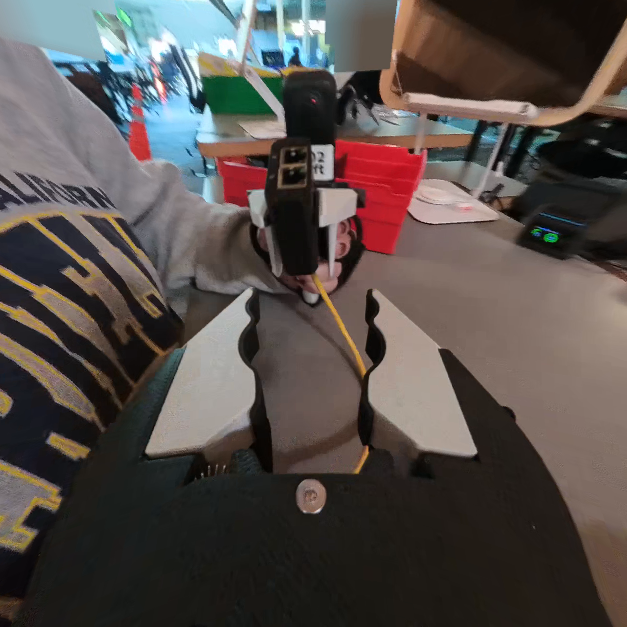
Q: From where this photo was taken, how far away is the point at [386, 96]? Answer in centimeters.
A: 50.4 cm
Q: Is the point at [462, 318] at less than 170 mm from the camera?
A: no
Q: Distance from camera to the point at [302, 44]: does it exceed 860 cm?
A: no
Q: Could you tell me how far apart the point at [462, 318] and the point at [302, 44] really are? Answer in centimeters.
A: 540.1 cm
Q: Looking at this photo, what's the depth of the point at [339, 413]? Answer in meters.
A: 0.222 m
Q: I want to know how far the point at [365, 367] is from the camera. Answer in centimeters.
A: 25.6 cm
